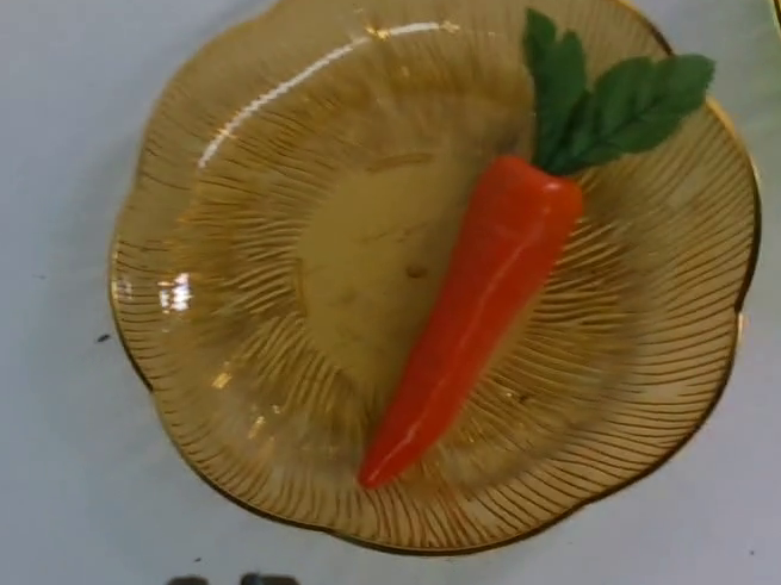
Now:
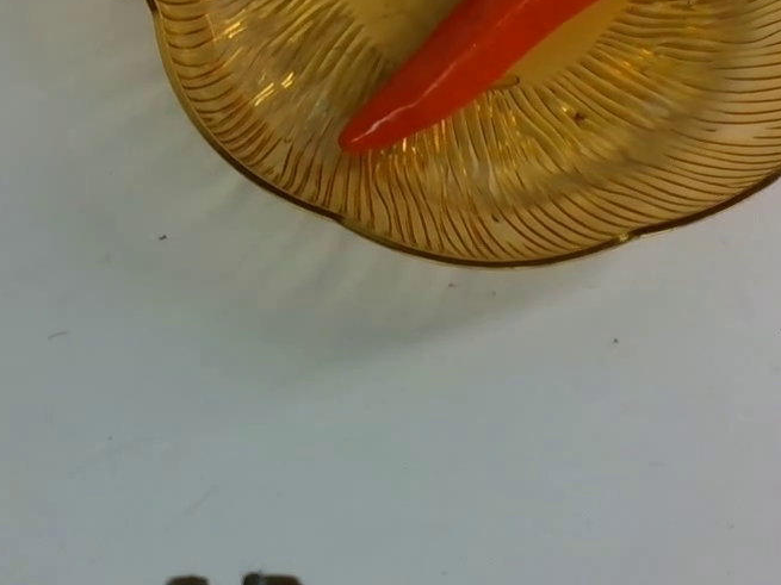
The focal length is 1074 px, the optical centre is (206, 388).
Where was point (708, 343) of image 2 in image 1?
[690, 572]
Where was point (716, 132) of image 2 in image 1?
[642, 393]
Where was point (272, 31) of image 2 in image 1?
[253, 374]
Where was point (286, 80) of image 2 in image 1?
[272, 412]
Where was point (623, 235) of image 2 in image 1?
[577, 505]
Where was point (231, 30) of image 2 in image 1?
[218, 381]
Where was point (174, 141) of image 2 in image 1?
[192, 476]
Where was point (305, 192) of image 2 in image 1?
[299, 512]
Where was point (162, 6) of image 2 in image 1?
[154, 381]
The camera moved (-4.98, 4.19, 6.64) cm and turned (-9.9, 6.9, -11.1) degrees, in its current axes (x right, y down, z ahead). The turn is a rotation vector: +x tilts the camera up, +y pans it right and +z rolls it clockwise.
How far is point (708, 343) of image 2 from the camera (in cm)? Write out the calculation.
In image 1: (690, 572)
Lens distortion: small
With the camera's turn undone = (690, 572) rotated by (9.9, -6.9, 11.1) degrees = (511, 454)
Parallax in x = 511 - 708 = -197 px
Pixels from centre = 511 - 206 = 305 px
Depth = (focal length * move right - pixels from centre * move ahead) / parallax = (1074 * (-4.98) - 305 * 6.64) / (-197) = (-5348.52 - 2025.2) / (-197) = -7373.72 / (-197) = 37.4 cm
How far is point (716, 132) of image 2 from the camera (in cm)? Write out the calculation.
In image 1: (642, 393)
Lens distortion: small
With the camera's turn undone = (642, 393) rotated by (9.9, -6.9, 11.1) degrees = (510, 280)
Parallax in x = 510 - 716 = -206 px
Pixels from centre = 510 - 206 = 304 px
Depth = (focal length * move right - pixels from centre * move ahead) / parallax = (1074 * (-4.98) - 304 * 6.64) / (-206) = (-5348.52 - 2018.56) / (-206) = -7367.08 / (-206) = 35.8 cm
